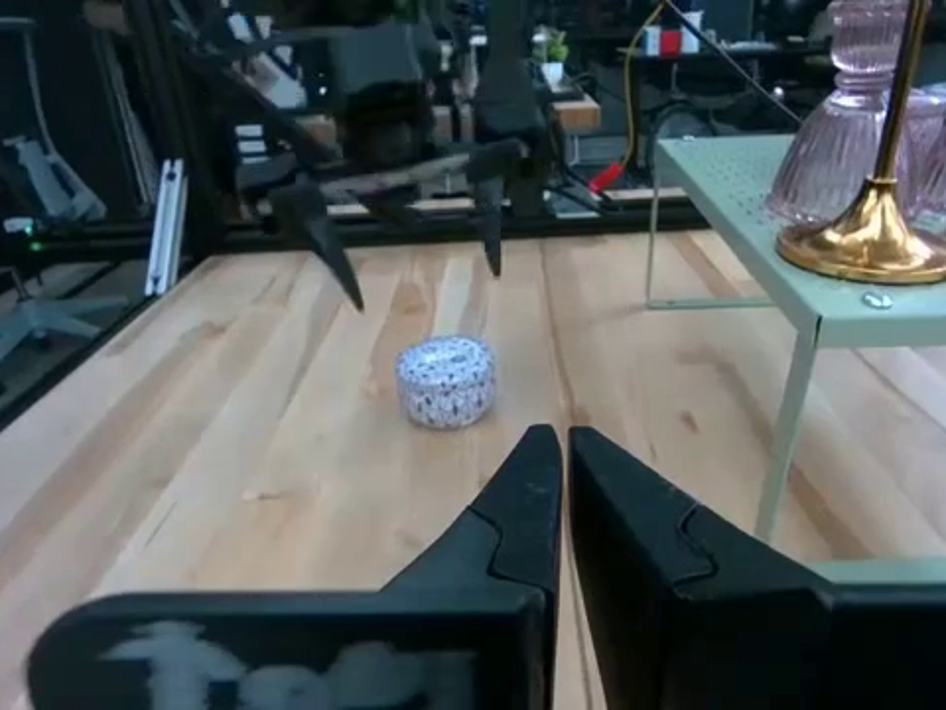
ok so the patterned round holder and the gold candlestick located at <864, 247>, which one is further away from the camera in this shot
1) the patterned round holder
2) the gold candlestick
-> 1) the patterned round holder
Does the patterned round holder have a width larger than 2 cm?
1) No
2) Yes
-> 2) Yes
